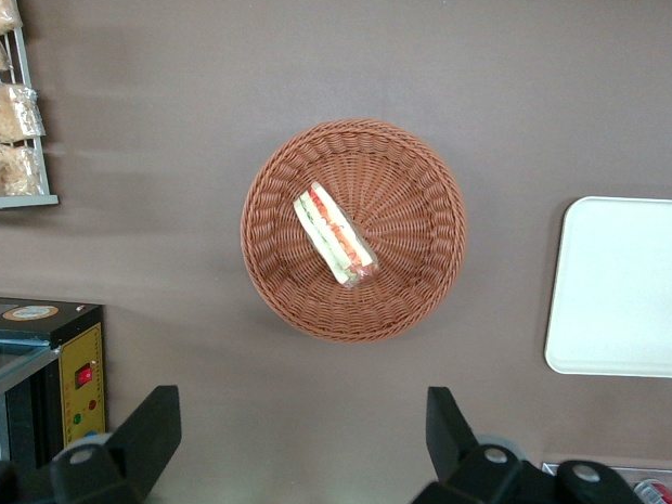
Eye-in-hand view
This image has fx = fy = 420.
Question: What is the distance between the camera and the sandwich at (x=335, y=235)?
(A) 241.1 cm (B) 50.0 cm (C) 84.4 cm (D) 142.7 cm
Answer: (B)

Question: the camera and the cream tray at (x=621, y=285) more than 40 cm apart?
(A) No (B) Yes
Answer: (B)

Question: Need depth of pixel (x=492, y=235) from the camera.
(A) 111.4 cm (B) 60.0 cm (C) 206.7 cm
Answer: (B)

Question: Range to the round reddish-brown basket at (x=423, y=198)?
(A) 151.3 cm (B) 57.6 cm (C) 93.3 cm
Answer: (B)

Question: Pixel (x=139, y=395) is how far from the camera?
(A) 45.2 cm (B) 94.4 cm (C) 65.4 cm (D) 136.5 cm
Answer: (C)

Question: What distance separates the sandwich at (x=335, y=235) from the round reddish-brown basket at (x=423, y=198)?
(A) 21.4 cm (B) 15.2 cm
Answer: (B)

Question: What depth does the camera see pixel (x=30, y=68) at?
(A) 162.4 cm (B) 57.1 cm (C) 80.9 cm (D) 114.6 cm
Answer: (B)

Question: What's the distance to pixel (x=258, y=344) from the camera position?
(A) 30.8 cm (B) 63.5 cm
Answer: (B)

